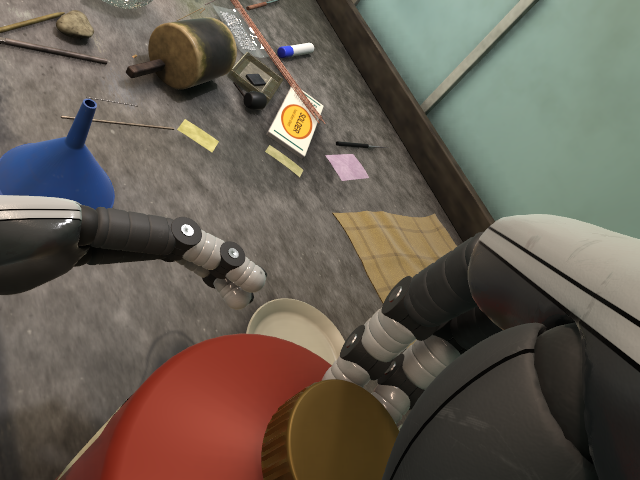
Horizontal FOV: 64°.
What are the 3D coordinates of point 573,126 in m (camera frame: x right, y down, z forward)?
(0.309, -0.138, 0.620)

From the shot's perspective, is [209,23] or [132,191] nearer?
[132,191]

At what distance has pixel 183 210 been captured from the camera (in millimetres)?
436

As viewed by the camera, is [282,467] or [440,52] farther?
[440,52]

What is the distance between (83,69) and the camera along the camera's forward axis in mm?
463

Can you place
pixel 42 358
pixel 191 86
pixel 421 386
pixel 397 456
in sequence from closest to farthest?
pixel 397 456, pixel 421 386, pixel 42 358, pixel 191 86

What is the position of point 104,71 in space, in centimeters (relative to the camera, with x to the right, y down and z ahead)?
(-20.3, -15.9, 47.8)

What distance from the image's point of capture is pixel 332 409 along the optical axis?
16.1cm

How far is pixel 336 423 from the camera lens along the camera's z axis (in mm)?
159

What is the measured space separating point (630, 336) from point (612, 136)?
61.6 centimetres

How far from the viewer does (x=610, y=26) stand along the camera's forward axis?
0.587 meters

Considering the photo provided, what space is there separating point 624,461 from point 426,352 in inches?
4.67

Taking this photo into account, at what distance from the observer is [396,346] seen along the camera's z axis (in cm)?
17.0

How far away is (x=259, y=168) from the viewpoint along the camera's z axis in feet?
1.738

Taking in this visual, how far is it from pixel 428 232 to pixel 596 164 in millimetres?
211

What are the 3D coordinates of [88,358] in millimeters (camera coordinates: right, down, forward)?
(-146, 75, 320)

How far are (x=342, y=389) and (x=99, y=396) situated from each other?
0.207 m

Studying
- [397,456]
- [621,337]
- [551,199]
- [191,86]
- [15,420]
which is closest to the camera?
[621,337]

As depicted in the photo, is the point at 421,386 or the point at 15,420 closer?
the point at 421,386

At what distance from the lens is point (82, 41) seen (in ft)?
1.587

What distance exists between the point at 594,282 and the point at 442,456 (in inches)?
1.46

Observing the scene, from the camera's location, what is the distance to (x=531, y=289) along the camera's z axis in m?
0.096

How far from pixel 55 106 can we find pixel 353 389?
375mm
